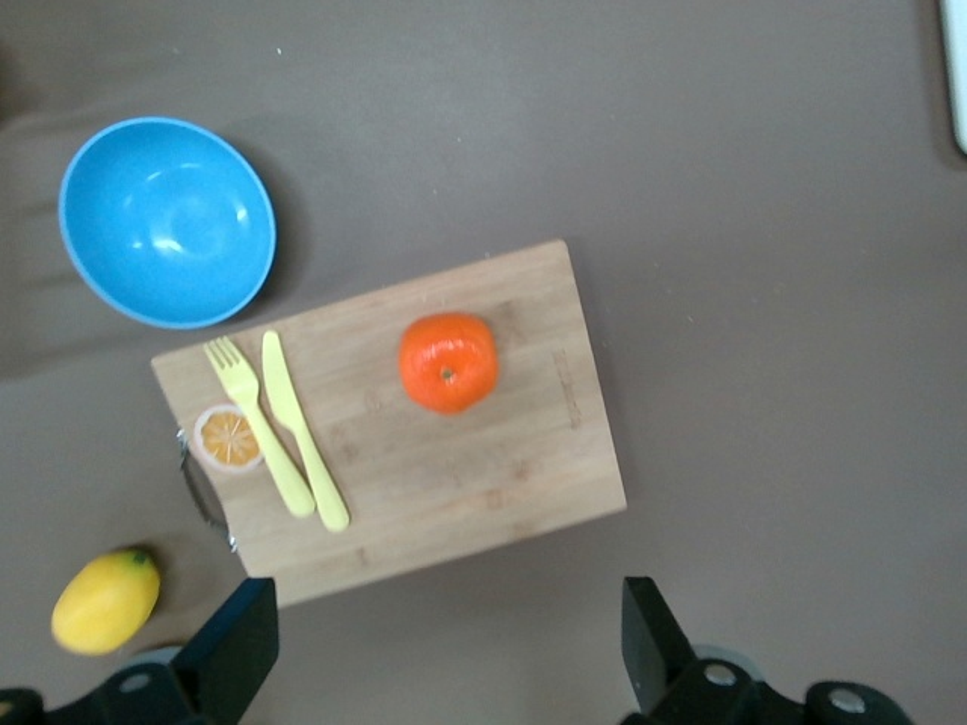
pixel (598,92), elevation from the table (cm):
0.0
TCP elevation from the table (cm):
31.6
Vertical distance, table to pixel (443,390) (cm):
6.9
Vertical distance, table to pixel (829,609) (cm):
0.0
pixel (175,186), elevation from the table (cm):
1.9
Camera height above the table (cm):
45.9
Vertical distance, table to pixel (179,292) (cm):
2.7
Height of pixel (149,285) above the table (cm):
3.0
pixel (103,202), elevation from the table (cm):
3.7
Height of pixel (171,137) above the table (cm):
4.0
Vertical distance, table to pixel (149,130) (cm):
4.8
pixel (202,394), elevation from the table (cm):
1.5
